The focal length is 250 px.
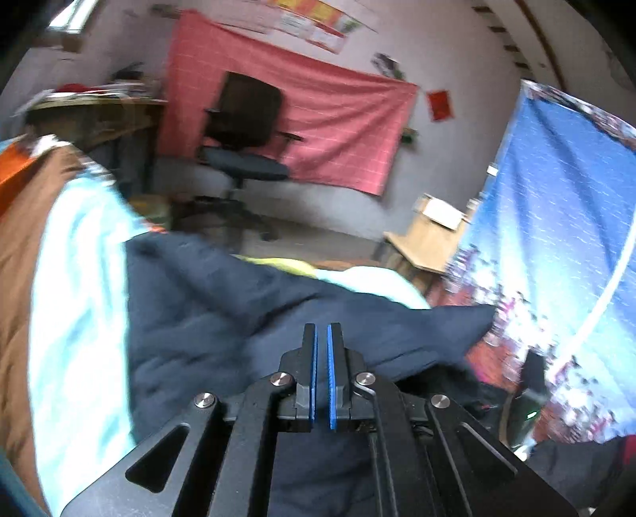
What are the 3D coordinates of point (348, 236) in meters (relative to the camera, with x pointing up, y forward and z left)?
(0.282, 2.189, -0.270)

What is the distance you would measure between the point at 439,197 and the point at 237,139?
2.074m

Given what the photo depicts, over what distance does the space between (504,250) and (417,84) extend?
5.449ft

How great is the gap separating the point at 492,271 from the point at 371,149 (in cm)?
139.6

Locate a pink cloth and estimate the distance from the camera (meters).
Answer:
(318,127), 1.548 meters

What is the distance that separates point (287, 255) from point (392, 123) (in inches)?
54.54

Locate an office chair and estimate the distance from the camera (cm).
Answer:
(243, 131), 124.3 cm

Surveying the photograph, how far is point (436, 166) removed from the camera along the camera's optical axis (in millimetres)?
2087

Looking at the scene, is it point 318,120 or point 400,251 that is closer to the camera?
point 400,251

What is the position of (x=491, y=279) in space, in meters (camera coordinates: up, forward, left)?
(-0.052, 0.885, -0.766)

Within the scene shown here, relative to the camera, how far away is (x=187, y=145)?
1.231m

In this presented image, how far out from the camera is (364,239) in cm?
228.1

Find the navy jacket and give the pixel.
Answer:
[223,318]

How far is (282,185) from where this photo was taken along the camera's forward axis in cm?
175.4

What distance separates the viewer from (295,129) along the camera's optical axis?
1499 millimetres

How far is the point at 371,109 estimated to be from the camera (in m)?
1.570

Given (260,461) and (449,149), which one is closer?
(260,461)

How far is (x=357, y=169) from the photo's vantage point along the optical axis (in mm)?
1879

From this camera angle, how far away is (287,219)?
6.365 feet

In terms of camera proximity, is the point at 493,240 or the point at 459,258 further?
the point at 459,258
